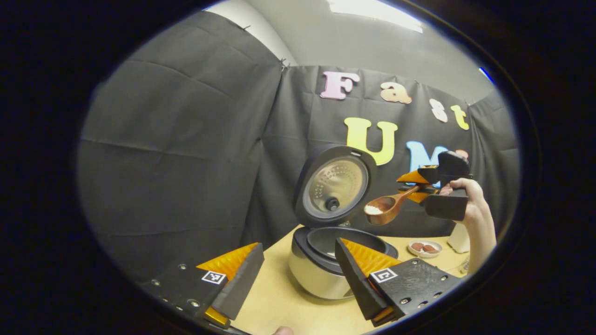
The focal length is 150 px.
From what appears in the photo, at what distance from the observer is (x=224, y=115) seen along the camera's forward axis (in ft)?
2.210

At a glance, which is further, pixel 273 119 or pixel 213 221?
pixel 273 119

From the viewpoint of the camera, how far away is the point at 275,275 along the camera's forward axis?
336 millimetres

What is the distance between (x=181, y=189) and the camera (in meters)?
0.484

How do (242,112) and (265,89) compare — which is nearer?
(242,112)

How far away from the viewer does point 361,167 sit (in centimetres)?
42.1

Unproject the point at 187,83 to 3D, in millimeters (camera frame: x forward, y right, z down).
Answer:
(437, -515, -460)

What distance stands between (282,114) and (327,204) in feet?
2.730

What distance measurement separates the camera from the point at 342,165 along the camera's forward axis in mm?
401

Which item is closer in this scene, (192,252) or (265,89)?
(192,252)

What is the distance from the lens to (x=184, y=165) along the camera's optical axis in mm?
499

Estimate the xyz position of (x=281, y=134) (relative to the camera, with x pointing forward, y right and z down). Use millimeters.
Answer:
(969, -107, -266)

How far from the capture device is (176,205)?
452 mm

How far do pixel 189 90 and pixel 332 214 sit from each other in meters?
0.850

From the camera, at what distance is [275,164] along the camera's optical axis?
0.958 meters

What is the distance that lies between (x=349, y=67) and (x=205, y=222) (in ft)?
5.618

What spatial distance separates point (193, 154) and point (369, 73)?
58.41 inches
